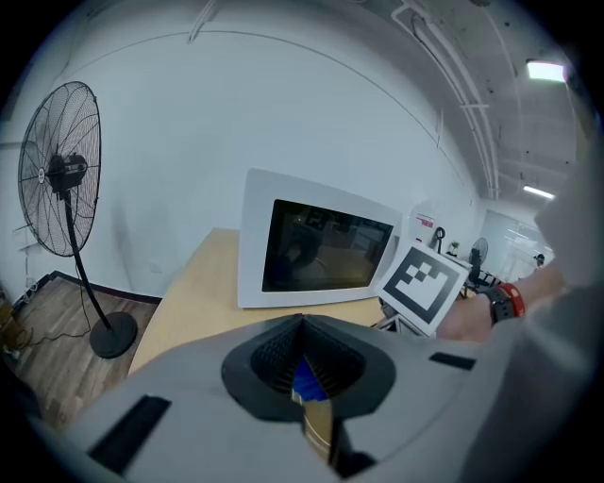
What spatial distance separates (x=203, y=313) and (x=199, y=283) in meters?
0.099

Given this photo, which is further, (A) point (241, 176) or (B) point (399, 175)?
(B) point (399, 175)

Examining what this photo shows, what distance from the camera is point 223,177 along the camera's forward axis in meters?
0.757

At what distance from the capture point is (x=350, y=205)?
0.234m

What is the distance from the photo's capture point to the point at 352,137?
0.904 metres

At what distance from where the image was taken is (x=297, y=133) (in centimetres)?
79.5

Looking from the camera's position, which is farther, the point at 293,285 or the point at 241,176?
the point at 241,176

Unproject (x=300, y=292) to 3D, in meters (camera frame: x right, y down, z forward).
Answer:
(-0.004, 0.100, 0.279)

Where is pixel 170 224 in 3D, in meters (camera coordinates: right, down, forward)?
(-0.860, -0.126, 0.733)

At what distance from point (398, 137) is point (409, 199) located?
25.30 inches

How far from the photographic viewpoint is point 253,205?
18.9 centimetres

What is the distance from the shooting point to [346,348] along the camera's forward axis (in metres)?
0.062

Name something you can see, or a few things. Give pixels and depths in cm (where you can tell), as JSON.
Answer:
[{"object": "microwave", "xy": [311, 246], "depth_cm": 24.7}, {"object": "standing fan", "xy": [56, 178]}]

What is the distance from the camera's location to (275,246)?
8.84 inches

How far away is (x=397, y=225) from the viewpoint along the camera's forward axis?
293 mm

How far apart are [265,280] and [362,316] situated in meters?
0.248

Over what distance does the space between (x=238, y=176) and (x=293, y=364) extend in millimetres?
938

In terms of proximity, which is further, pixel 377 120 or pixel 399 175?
pixel 399 175
